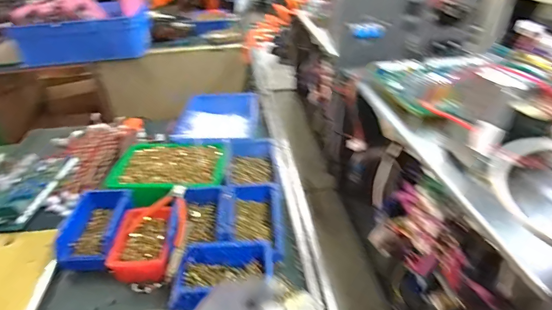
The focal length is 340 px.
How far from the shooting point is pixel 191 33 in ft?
6.319

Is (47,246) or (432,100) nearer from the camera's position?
(432,100)

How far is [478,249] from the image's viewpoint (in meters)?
0.432

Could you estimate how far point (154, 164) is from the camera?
79.5 cm

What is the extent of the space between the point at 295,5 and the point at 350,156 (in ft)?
2.408

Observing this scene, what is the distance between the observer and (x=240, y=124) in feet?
3.291

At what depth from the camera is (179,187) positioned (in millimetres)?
674

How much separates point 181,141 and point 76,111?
1.751m

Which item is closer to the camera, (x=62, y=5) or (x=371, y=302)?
(x=371, y=302)

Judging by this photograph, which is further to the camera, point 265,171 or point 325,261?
point 265,171

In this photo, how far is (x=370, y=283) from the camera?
0.615 meters

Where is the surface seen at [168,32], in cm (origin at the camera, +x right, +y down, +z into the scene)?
(-59.3, -66.5, 185.7)

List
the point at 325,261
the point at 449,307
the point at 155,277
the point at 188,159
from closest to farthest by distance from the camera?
the point at 449,307 < the point at 155,277 < the point at 325,261 < the point at 188,159

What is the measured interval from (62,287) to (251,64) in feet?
4.133

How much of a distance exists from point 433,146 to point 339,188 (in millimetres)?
365

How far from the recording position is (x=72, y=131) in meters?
1.028

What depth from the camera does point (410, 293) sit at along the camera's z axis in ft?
1.972

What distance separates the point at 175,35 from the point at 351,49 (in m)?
1.402

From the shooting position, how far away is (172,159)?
80.9cm

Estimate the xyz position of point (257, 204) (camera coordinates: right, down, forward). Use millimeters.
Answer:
(-39, 103, 708)

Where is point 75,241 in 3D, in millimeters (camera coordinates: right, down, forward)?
(-380, 163, 621)

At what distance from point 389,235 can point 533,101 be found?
0.315m

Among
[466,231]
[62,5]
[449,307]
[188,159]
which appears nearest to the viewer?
[466,231]
